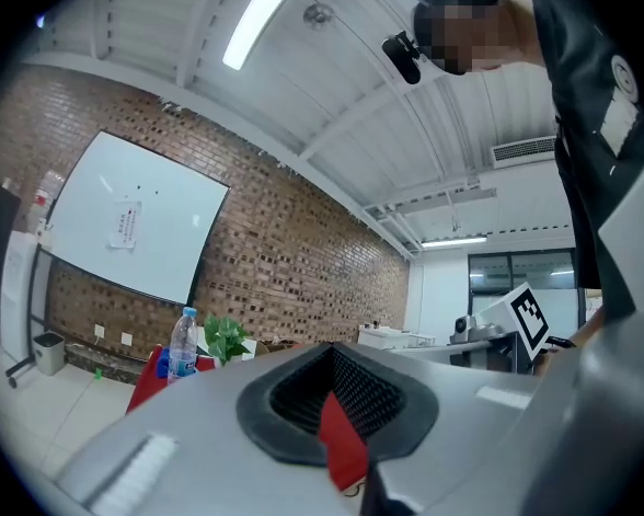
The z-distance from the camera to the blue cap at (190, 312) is 33 cm.
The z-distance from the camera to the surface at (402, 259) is 360 cm.
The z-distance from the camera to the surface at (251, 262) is 150 cm.
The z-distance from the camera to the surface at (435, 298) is 317 cm.
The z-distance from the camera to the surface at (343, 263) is 231 cm.
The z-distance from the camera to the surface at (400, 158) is 185 cm.
